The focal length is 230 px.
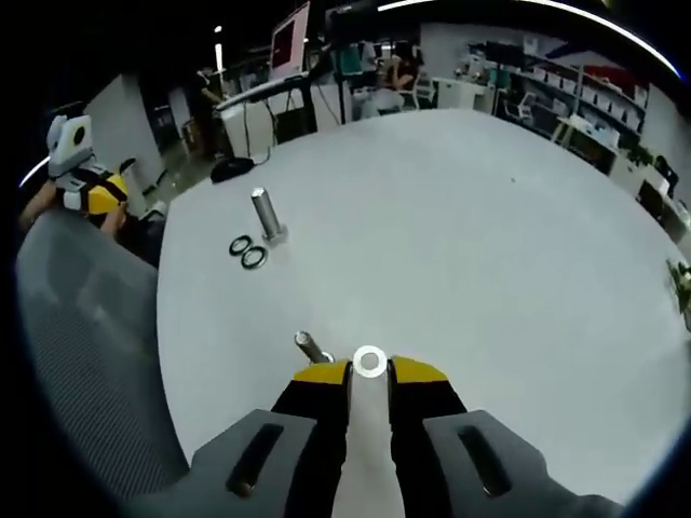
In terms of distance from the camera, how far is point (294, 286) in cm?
21.7

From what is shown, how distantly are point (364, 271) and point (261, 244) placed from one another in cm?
13.6

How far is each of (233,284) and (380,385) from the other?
18.4 cm

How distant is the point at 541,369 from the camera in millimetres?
135

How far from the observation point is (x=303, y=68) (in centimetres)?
45.0

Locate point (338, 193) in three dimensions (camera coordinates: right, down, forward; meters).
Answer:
(-0.034, -0.093, 0.324)

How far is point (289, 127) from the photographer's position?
1.91m

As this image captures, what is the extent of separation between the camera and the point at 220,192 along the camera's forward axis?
1.249 feet

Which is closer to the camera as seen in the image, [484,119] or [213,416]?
[213,416]

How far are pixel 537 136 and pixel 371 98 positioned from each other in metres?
1.69

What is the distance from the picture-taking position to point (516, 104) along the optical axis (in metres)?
2.72

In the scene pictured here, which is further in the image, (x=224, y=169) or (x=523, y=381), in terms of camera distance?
(x=224, y=169)

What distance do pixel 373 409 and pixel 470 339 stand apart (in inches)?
3.81

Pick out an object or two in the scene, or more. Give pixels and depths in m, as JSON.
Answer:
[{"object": "threaded stud", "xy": [311, 346], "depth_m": 0.122}]

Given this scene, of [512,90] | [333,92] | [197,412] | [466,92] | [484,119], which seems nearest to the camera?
[197,412]

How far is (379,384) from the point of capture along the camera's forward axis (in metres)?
0.15

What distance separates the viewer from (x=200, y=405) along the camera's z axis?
13.3 centimetres

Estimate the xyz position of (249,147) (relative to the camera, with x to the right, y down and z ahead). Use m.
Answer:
(-0.990, -0.975, 1.677)
